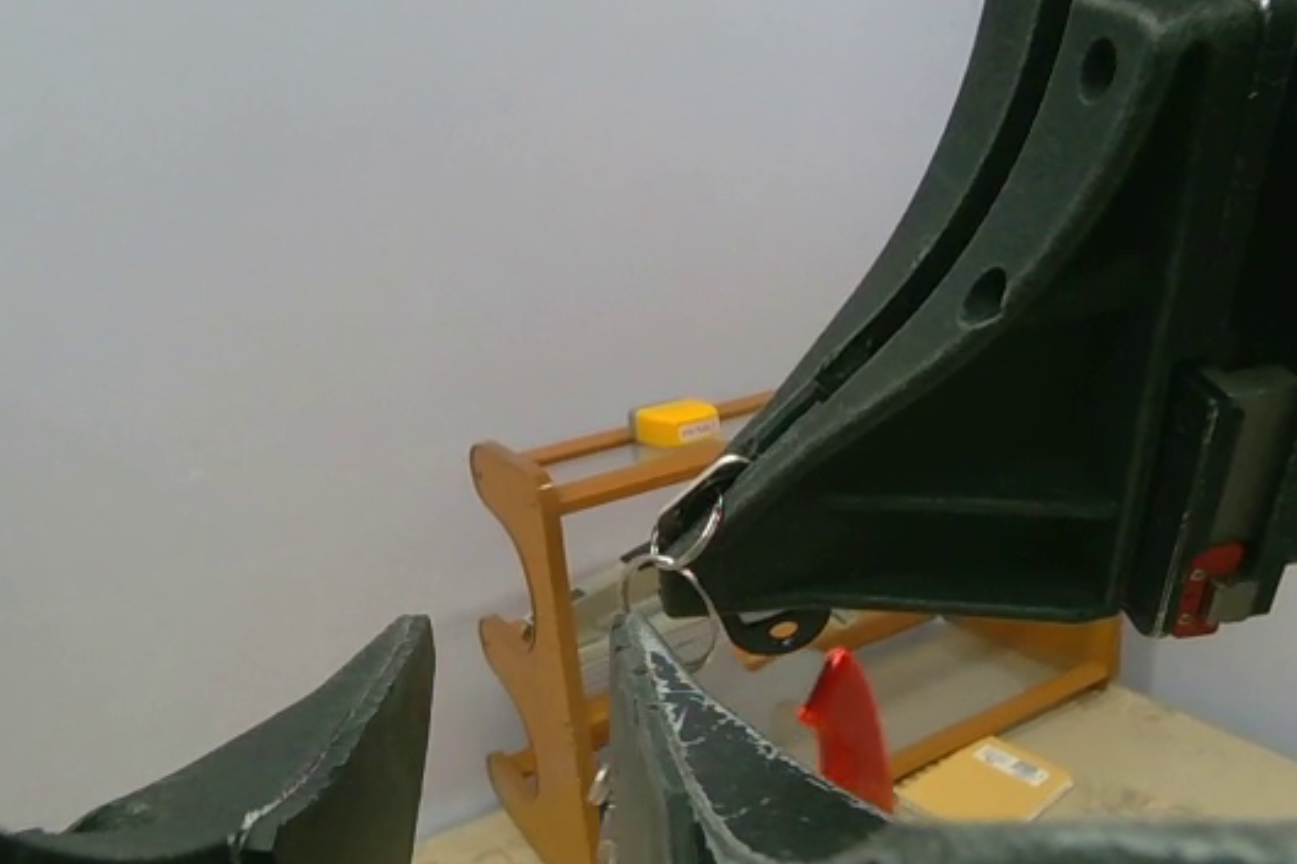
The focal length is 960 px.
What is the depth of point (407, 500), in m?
0.701
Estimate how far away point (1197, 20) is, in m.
0.114
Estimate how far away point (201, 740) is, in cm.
67.1
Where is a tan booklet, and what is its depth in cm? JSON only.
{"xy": [992, 779], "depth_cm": 68.6}
